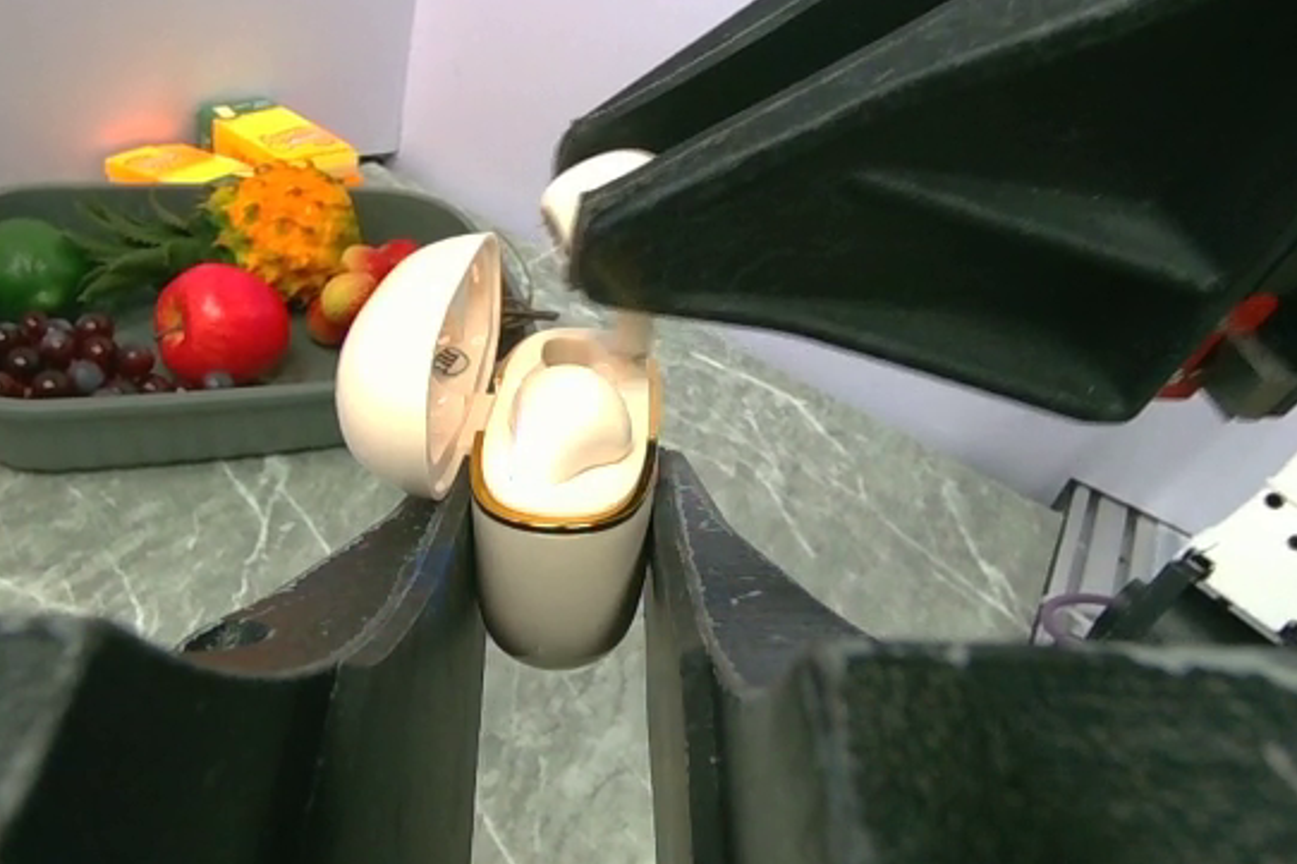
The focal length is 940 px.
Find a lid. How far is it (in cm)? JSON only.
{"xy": [417, 355], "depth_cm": 10.3}
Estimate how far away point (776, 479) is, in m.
0.66
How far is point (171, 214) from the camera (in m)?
0.67
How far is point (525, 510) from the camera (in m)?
0.10
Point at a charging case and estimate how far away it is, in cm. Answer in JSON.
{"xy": [556, 432], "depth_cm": 11.0}
